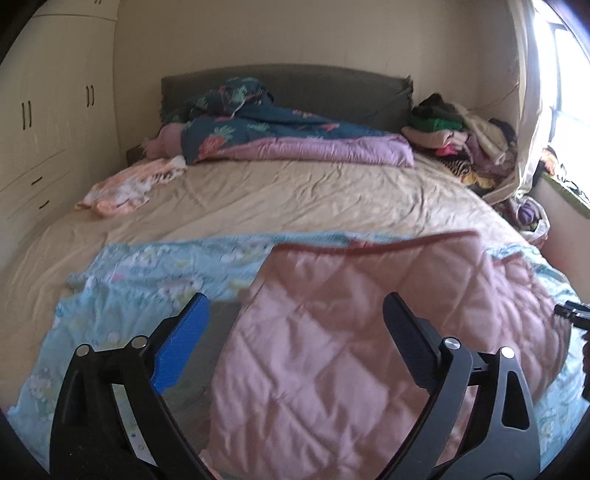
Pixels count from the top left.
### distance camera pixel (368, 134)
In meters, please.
~1.078m

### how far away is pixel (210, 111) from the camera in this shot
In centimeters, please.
~109.5cm

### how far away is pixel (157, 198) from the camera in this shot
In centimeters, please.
~69.1cm

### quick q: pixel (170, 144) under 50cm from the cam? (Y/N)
N

